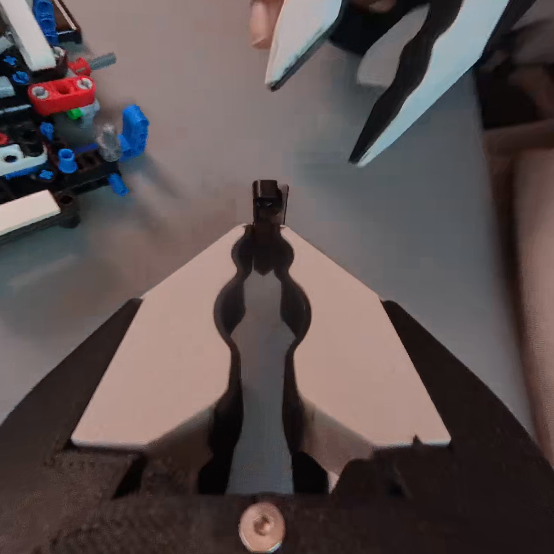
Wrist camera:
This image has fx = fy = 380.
Prompt: Please tell me the depth of the grey table @ (203, 29) as seen from the camera. Use centimeters.
Response: Roughly 21.0 cm

Prompt: Figure out whether the point at (131, 205) or the point at (191, 312) is nearer the camera.
Response: The point at (191, 312)

Prompt: How far is the point at (11, 375) from me, looking through this camera, in centimeters?
Response: Roughly 12.6 cm

Prompt: Which is more close to camera, the point at (116, 149) or the point at (412, 19)?
Response: The point at (116, 149)

Prompt: Is the point at (109, 144) farther from the camera than the point at (58, 125)?
Response: No

